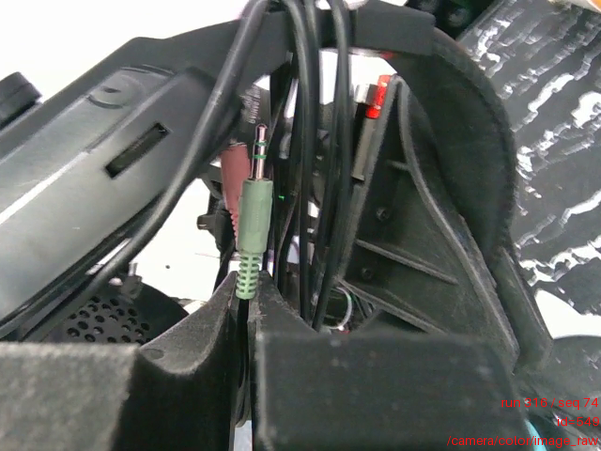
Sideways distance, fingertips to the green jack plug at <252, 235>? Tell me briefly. 0.3 centimetres right or so.
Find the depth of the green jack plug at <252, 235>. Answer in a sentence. The camera is 11.9 centimetres from the green jack plug at <252, 235>.
